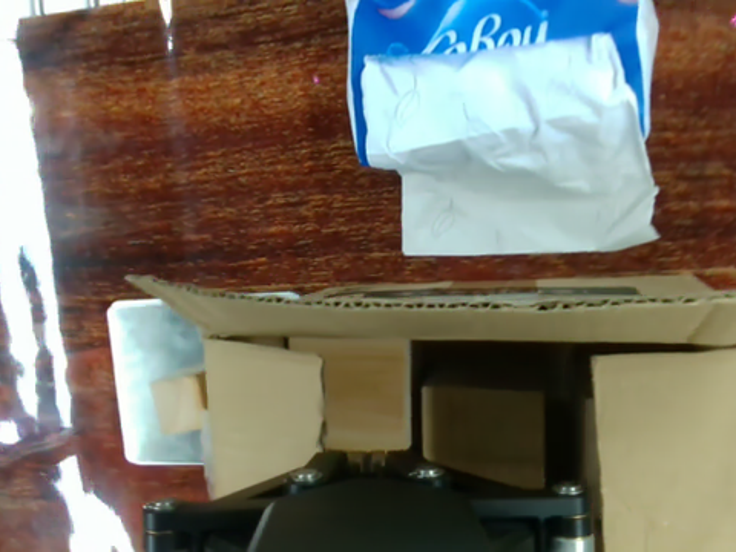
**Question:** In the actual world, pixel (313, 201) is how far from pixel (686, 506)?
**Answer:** 25.9 cm.

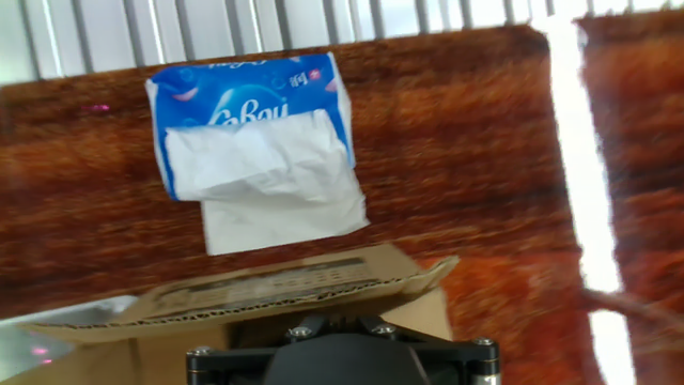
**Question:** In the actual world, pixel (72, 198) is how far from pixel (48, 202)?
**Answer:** 1.8 cm.

